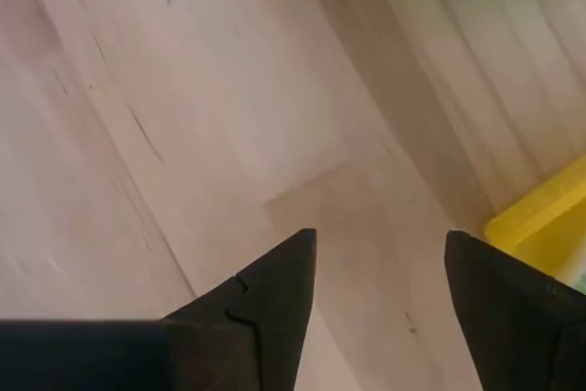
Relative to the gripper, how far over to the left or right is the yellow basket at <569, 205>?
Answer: Something like 8.4 cm right.
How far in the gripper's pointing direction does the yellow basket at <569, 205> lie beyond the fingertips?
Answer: It's 5.7 cm.
